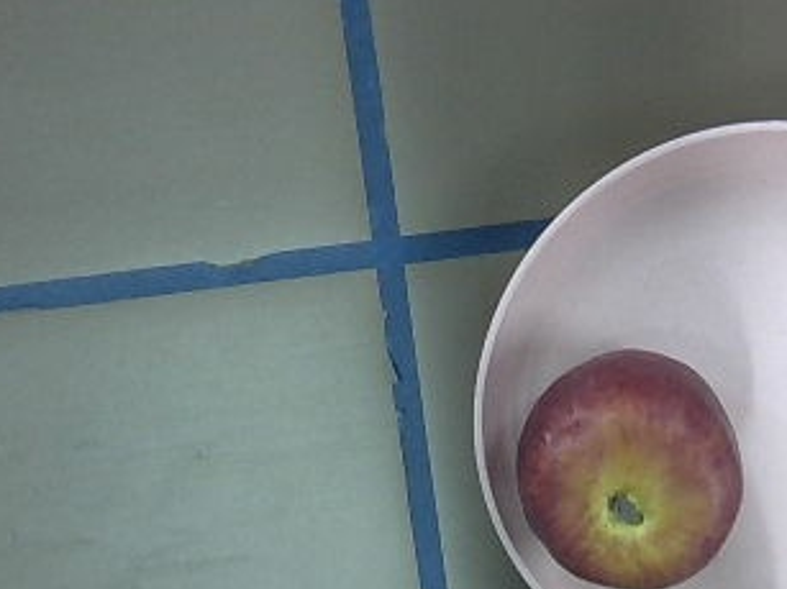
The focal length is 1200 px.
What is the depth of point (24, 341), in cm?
42.3
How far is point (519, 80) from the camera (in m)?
0.406
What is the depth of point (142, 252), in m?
0.417
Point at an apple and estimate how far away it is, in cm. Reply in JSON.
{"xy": [629, 457], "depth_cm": 36.0}
